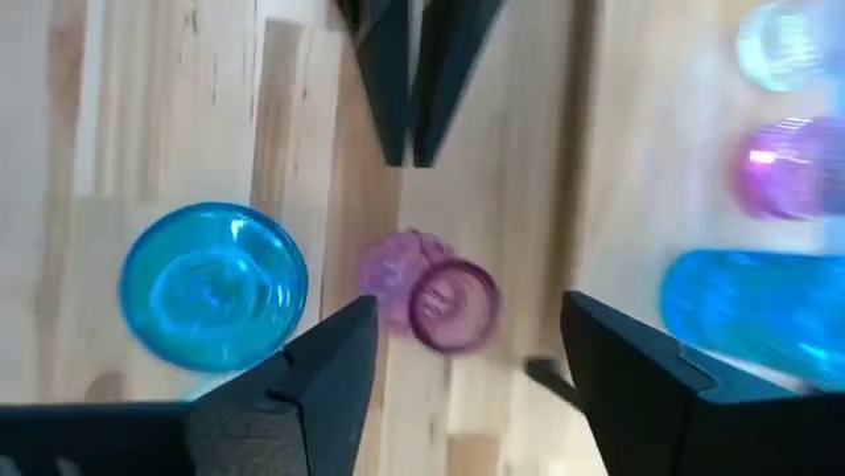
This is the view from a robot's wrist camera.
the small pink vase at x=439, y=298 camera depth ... 161 millimetres
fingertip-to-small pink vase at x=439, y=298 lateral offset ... left: 7 millimetres
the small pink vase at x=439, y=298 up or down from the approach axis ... down
